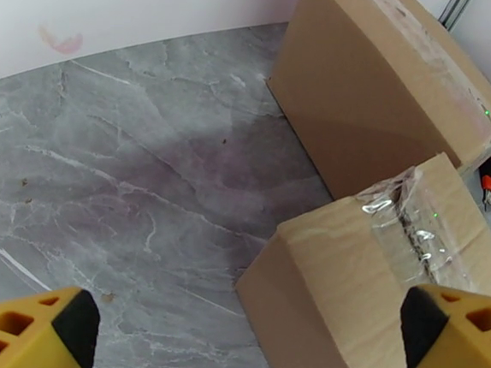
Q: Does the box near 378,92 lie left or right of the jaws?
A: right
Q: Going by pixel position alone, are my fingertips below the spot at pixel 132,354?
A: no
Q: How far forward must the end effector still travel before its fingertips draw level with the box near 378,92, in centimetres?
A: 20.8 cm
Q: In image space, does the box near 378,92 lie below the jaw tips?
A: no
